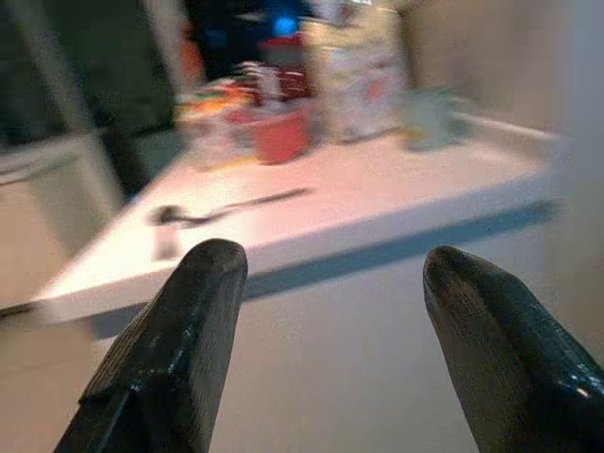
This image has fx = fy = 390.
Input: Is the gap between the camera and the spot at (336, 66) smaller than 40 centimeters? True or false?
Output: False
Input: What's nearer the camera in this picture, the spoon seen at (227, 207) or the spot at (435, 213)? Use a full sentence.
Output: Between the spot at (435, 213) and the spoon seen at (227, 207), the nearer to the camera turns out to be the spot at (435, 213).
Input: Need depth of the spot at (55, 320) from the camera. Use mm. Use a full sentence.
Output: Relative to the camera, the spot at (55, 320) sits at a depth of 408 millimeters.
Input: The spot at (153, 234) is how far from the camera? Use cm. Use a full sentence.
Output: The spot at (153, 234) lies at roughly 50.8 centimeters from the camera.
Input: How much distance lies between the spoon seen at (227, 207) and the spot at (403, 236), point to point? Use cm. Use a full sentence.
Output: The distance of the spoon seen at (227, 207) from the spot at (403, 236) is about 25.6 centimeters.
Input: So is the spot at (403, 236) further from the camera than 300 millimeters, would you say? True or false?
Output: True
